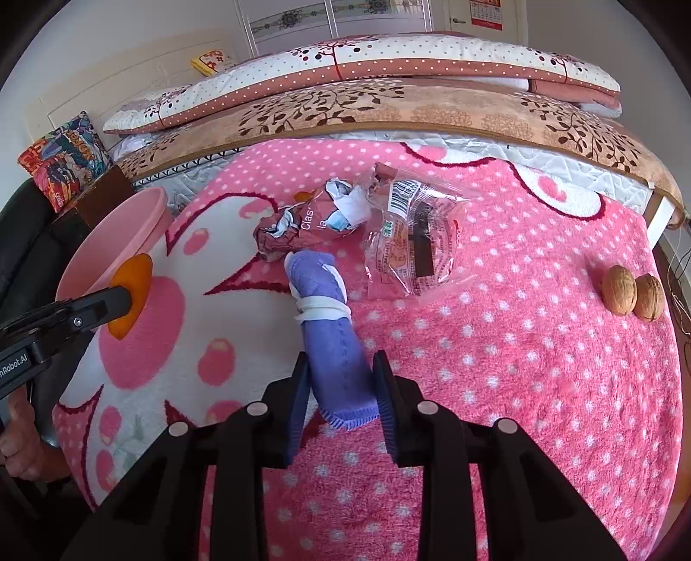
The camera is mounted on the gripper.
Between the rolled blue face mask and the crumpled foil wrapper, the one lying at greater depth is the crumpled foil wrapper.
The distance of the rolled blue face mask at (331, 340) from the crumpled foil wrapper at (302, 224) is about 8 cm.
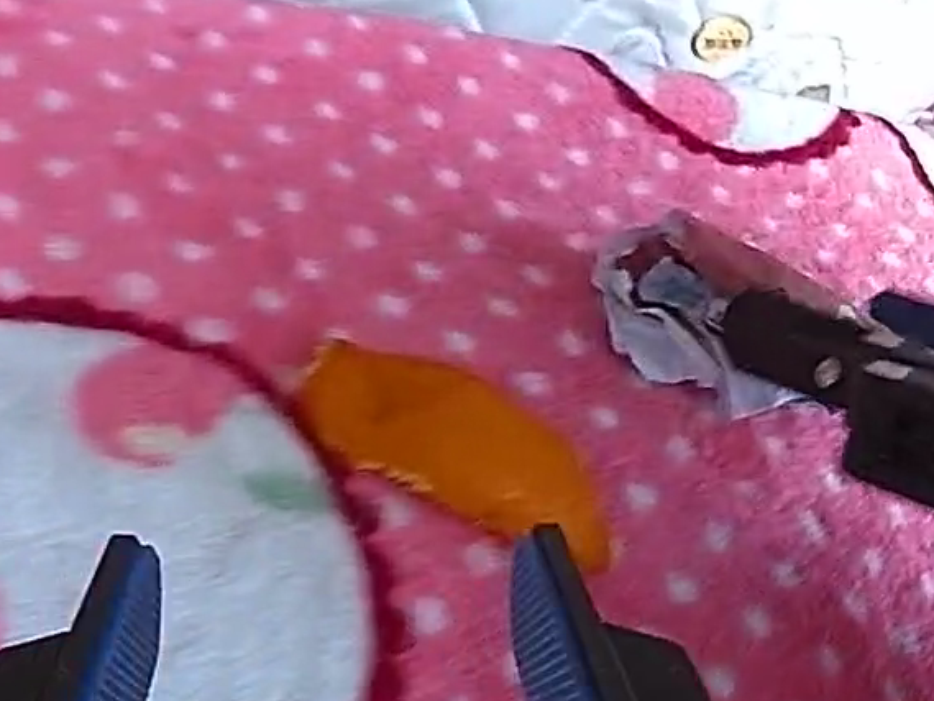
The distance of the wrapper at (660, 309) from the orange peel at (463, 449) is about 6 cm.
